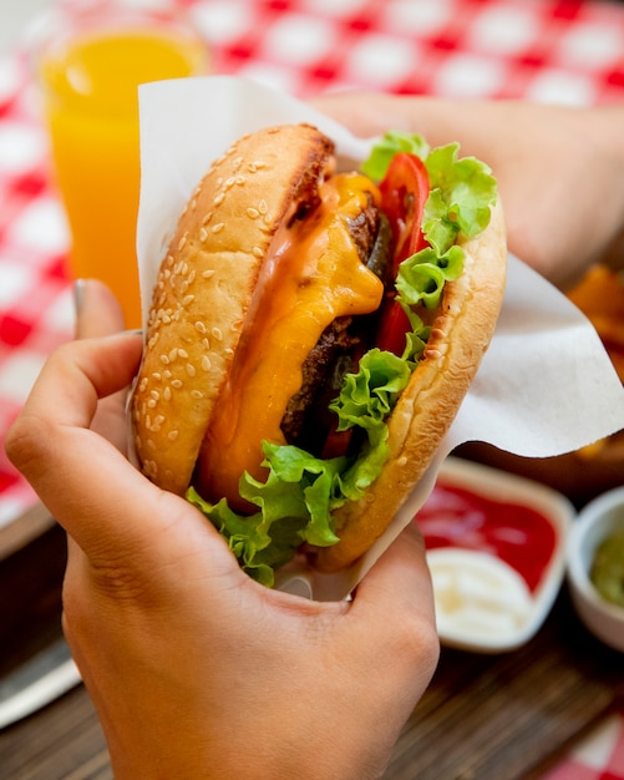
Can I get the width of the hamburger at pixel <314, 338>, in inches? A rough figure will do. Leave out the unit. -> 5
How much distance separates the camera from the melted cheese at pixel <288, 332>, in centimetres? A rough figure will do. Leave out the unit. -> 42
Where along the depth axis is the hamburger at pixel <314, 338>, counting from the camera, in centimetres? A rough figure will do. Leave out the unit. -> 42
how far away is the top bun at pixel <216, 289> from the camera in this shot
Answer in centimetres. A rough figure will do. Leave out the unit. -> 43
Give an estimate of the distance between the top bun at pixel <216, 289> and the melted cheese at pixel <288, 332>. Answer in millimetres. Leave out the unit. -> 22
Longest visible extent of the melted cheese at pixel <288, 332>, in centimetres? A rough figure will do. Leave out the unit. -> 9
